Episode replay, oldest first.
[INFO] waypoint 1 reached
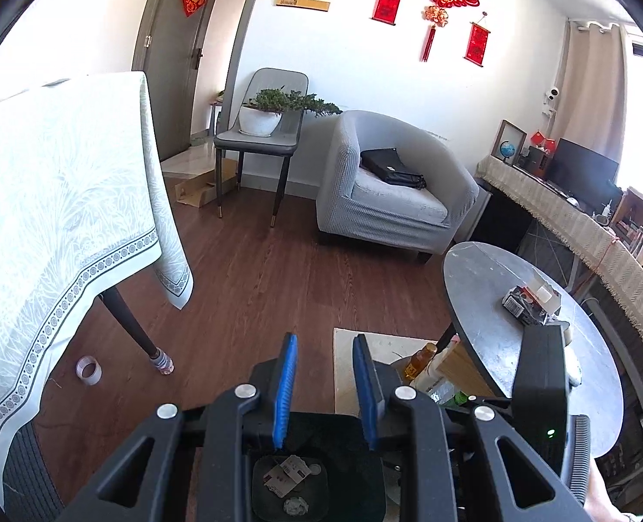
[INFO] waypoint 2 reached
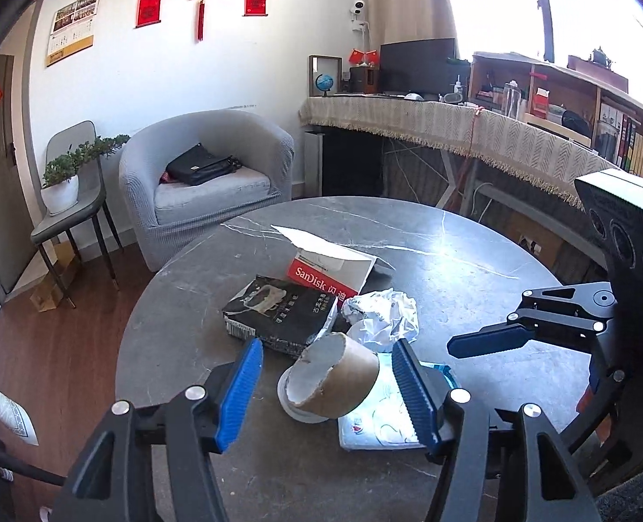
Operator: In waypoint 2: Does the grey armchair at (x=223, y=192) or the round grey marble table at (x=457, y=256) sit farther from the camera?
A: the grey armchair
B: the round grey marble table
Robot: A: the grey armchair
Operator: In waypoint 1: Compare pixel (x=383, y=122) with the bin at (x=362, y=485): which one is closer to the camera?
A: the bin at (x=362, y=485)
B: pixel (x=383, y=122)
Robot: A: the bin at (x=362, y=485)
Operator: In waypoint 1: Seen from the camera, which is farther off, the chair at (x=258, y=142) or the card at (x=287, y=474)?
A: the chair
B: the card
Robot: A: the chair
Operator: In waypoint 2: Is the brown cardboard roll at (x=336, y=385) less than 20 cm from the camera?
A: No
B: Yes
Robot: B: Yes
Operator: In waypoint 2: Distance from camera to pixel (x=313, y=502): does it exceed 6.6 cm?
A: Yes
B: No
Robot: A: Yes
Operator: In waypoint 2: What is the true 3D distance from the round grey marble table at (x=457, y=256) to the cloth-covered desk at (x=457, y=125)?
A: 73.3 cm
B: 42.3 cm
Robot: A: 73.3 cm
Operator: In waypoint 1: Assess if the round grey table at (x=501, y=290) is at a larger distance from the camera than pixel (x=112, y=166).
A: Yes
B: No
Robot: A: Yes
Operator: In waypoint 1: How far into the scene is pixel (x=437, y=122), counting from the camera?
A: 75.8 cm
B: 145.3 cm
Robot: B: 145.3 cm
